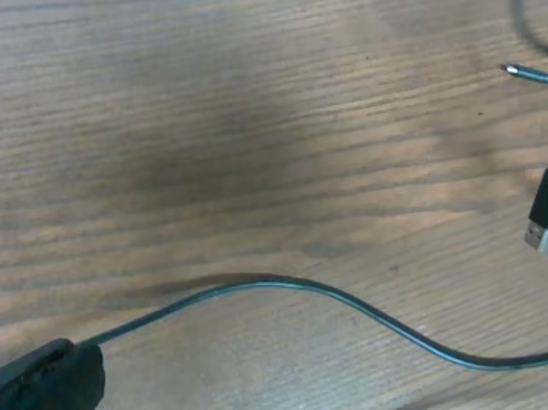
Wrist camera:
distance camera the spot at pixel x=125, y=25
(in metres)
It's 0.325 m away.
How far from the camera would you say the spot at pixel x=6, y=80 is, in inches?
Maybe 12.2 in.
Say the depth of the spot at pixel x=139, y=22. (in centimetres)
Looks like 32.6 cm.
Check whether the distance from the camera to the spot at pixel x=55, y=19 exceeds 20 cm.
yes
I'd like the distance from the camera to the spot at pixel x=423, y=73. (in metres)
Close to 0.324 m.
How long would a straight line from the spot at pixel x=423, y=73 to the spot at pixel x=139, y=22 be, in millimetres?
Roughly 188 mm in a straight line.
